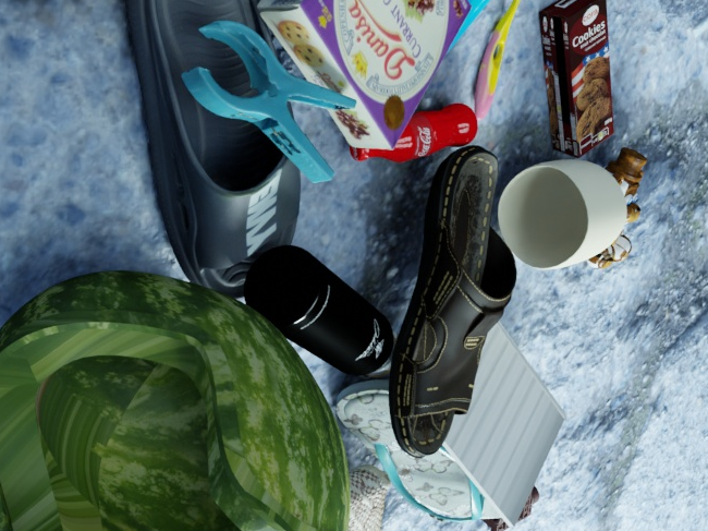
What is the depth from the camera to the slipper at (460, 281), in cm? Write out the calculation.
Edges: (490, 151), (419, 457)
Actual span across the view ≈ 26.4 cm
Apparent span = sqrt((490 - 419)^2 + (457 - 151)^2) = 314 px
Focal length ≈ 1000 px
Distance from the camera = focal length * actual span / apparent span = 1000 * 26.4 / 314 = 84.1 cm
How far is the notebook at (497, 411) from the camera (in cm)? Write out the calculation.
Edges: (500, 323), (512, 523)
Actual span across the view ≈ 19.0 cm
Apparent span = sqrt((512 - 500)^2 + (523 - 323)^2) = 200 px
Distance from the camera = focal length * actual span / apparent span = 1000 * 19.0 / 200 = 95.0 cm
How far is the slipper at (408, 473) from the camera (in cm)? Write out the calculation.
Edges: (349, 385), (465, 520)
Actual span across the view ≈ 17.1 cm
Apparent span = sqrt((465 - 349)^2 + (520 - 385)^2) = 178 px
Distance from the camera = focal length * actual span / apparent span = 1000 * 17.1 / 178 = 96.1 cm
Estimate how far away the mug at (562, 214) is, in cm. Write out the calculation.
Edges: (496, 214), (627, 214)
Actual span across the view ≈ 12.4 cm
Apparent span = 627 - 496 = 131 px
Distance from the camera = focal length * actual span / apparent span = 1000 * 12.4 / 131 = 94.7 cm
